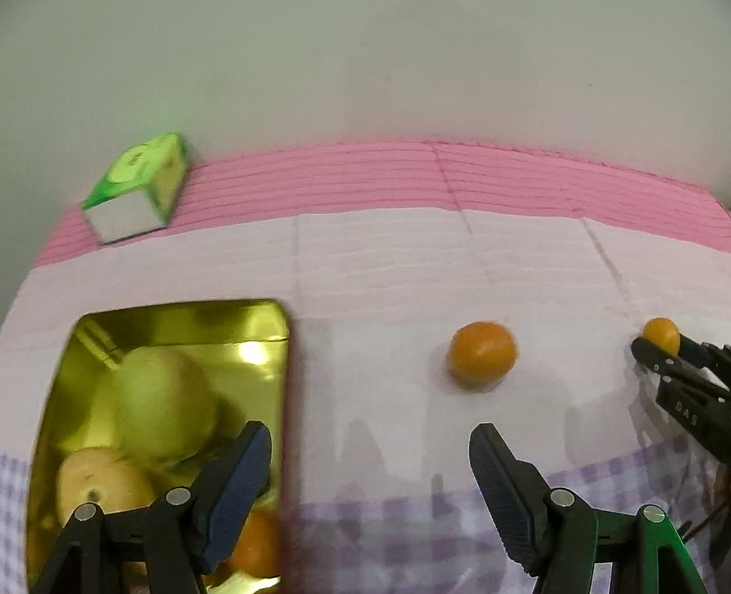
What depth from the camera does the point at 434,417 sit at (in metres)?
0.196

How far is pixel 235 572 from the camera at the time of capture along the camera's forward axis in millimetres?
134

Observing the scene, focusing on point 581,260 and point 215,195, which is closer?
point 581,260

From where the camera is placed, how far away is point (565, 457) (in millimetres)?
173

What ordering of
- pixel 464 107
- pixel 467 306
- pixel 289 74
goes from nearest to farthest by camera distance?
pixel 467 306, pixel 289 74, pixel 464 107

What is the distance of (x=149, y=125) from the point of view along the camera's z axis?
0.343 m

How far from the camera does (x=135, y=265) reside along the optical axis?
0.290 m

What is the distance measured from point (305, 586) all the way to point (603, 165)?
0.597 meters

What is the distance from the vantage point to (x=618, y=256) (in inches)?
11.27

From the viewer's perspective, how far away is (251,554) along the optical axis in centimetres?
12.0

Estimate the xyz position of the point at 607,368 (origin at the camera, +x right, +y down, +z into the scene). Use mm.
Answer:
(184, 49, 211)

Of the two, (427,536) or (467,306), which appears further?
(467,306)

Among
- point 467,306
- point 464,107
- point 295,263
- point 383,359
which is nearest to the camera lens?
point 383,359

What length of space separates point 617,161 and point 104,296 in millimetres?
699

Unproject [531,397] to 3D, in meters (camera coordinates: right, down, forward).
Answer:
(0.110, 0.064, 0.201)

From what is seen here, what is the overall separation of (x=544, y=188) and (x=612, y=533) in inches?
15.19

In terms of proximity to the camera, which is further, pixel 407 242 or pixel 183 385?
pixel 407 242

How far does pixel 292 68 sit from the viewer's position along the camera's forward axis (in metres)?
0.326

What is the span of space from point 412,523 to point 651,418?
0.198 metres

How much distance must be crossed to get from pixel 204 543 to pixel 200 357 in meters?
0.188

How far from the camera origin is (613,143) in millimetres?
387

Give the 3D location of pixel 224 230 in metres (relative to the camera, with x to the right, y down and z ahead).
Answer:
(-0.136, -0.067, 0.312)

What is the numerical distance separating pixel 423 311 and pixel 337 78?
0.293 m
